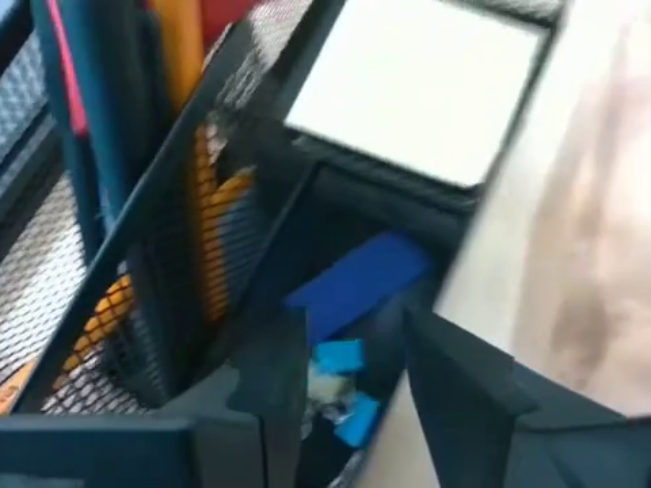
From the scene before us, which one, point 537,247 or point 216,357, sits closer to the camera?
point 216,357

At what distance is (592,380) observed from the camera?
151 mm

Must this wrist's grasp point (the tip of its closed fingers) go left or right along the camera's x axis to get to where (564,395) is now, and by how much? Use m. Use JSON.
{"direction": "right", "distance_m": 0.027}

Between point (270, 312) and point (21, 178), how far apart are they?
140 millimetres

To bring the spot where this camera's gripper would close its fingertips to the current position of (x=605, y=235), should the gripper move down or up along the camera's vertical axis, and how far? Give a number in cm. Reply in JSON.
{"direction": "up", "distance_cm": 2.4}

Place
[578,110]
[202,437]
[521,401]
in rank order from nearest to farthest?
[202,437] < [521,401] < [578,110]

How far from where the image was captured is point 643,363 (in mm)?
151

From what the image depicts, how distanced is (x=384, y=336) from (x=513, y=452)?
3.94 inches

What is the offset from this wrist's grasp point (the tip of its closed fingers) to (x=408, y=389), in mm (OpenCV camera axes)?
(22, 31, 45)

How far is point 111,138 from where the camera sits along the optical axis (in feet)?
0.296

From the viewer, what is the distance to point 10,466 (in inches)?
1.38

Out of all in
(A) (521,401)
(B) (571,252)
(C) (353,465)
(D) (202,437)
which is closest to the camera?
(D) (202,437)

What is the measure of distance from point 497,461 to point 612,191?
0.511 feet

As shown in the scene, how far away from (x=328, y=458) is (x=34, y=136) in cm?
19.6

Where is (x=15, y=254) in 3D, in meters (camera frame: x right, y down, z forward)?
(-0.144, 0.005, 0.199)

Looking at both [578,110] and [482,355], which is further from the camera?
[578,110]

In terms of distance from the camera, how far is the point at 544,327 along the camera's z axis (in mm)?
159

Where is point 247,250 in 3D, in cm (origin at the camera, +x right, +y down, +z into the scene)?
(-3.0, 0.2, 16.6)

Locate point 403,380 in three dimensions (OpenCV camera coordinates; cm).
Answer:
(2.7, 4.8, 15.5)

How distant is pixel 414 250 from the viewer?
166mm

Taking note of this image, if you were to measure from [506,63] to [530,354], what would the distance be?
12.3 centimetres

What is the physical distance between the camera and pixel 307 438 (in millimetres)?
146

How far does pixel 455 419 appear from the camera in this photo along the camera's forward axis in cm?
7.5

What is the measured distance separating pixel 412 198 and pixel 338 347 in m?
0.061

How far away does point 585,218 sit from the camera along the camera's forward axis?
17.4cm

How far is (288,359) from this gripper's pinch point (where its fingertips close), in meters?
0.037

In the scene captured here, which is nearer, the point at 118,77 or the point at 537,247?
the point at 118,77
